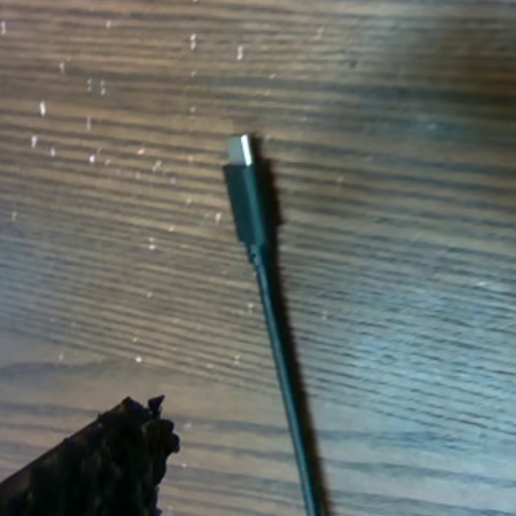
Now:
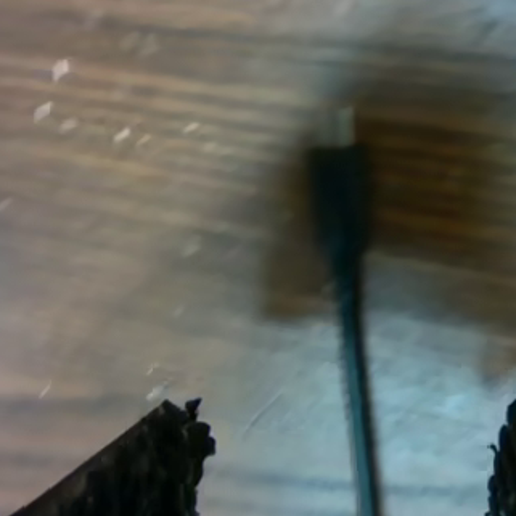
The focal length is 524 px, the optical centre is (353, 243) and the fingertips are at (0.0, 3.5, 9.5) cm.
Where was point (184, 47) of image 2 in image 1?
[128, 88]
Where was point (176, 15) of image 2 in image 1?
[119, 64]
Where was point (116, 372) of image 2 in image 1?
[109, 343]
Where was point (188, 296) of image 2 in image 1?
[154, 282]
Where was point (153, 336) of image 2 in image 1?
[132, 315]
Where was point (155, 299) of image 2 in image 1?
[130, 285]
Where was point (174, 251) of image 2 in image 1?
[141, 246]
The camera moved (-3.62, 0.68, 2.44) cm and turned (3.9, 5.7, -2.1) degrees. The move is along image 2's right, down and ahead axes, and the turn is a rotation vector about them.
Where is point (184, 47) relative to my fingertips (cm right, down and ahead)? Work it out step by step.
Same point in image 1: (128, 88)
Lens distortion: small
Without the rotation = (128, 88) rotated by (-3.9, -5.7, 2.1) degrees = (74, 110)
Disparity in x = 74 − 184 = -110 px
Pixels from centre = 74 − 353 = -279 px
Depth = (focal length × move right − pixels from centre × move ahead) / disparity = (524 × (-3.62) − (-279) × 2.44) / (-110) = (-1896.88 − (-680.76)) / (-110) = -1216.12 / (-110) = 11.1 cm
Right of the camera = (x − centre x) × depth / focal length = (184 − 353) × 11.1 / 524 = -3.6 cm
Down from the camera = (y − centre y) × depth / focal length = (47 − 243) × 11.1 / 524 = -4.2 cm
Offset = (right, down, depth) − fingertips = (-3.6, -4.2, 11.1) − (0.0, 3.5, 9.5) = (-3.6, -7.7, 1.6) cm
Would the fingertips close on that exact spot? no
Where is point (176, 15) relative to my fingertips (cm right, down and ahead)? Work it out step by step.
Same point in image 1: (119, 64)
Lens distortion: small
Without the rotation = (119, 64) rotated by (-3.9, -5.7, 2.1) degrees = (66, 86)
Disparity in x = 66 − 176 = -110 px
Pixels from centre = 66 − 353 = -287 px
Depth = (focal length × move right − pixels from centre × move ahead) / disparity = (524 × (-3.62) − (-287) × 2.44) / (-110) = (-1896.88 − (-700.28)) / (-110) = -1196.6 / (-110) = 10.9 cm
Right of the camera = (x − centre x) × depth / focal length = (176 − 353) × 10.9 / 524 = -3.7 cm
Down from the camera = (y − centre y) × depth / focal length = (15 − 243) × 10.9 / 524 = -4.7 cm
Offset = (right, down, depth) − fingertips = (-3.7, -4.7, 10.9) − (0.0, 3.5, 9.5) = (-3.7, -8.2, 1.4) cm
Would the fingertips close on that exact spot? no
